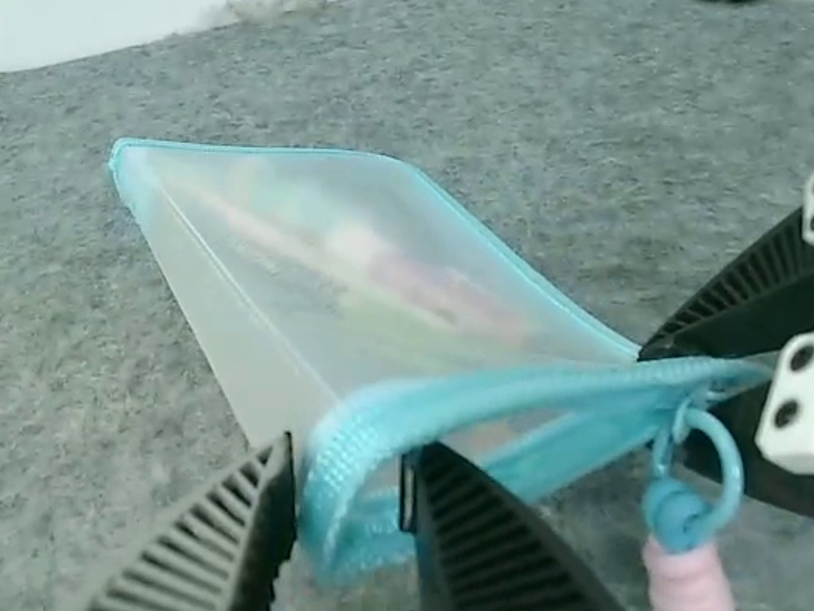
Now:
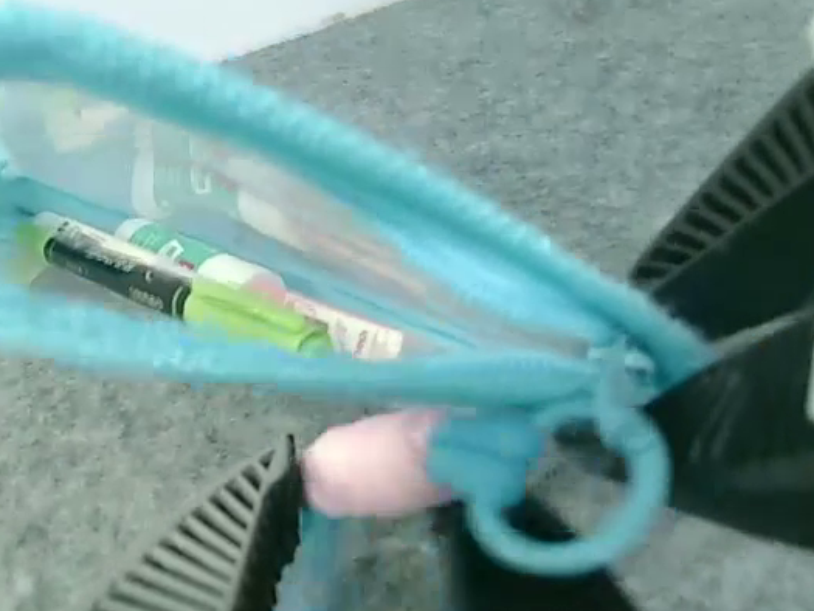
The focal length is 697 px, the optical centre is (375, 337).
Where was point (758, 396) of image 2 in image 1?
on the gripper
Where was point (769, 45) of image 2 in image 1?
out of view
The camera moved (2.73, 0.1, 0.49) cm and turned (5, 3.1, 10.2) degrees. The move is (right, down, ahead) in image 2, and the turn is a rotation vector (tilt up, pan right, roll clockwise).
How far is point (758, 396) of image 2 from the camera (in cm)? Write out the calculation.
In image 1: it moves with the camera, so can't triangulate
Estimated depth ≈ 8.0 cm
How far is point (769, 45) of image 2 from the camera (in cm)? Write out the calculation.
In image 1: out of view, so can't triangulate
Estimated depth ≈ 28.7 cm
